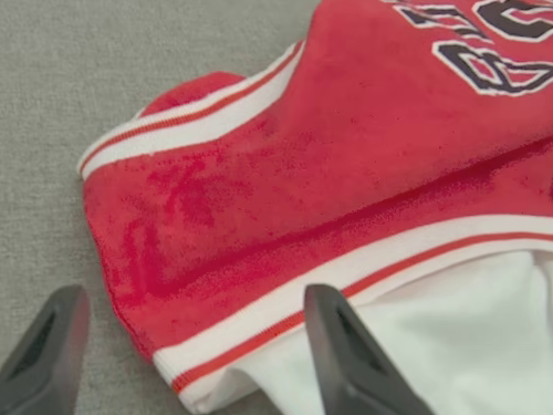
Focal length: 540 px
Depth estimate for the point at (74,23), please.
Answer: 24.9 cm from the camera.
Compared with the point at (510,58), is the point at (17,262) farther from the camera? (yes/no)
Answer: no
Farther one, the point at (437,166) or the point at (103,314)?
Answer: Probably the point at (437,166).
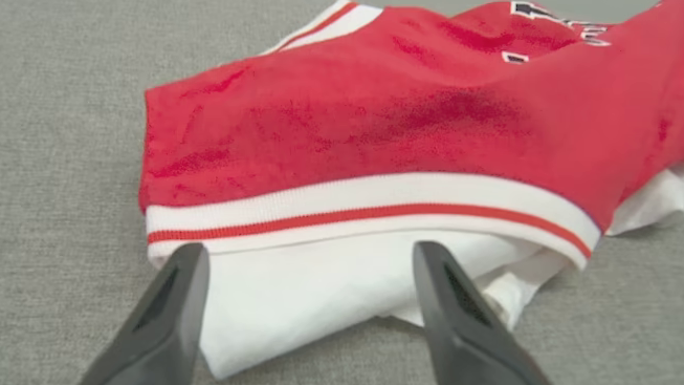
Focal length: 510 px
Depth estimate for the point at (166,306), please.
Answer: 8.5 cm from the camera.
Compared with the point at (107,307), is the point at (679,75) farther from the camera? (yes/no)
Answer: yes
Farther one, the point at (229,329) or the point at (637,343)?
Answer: Probably the point at (637,343).
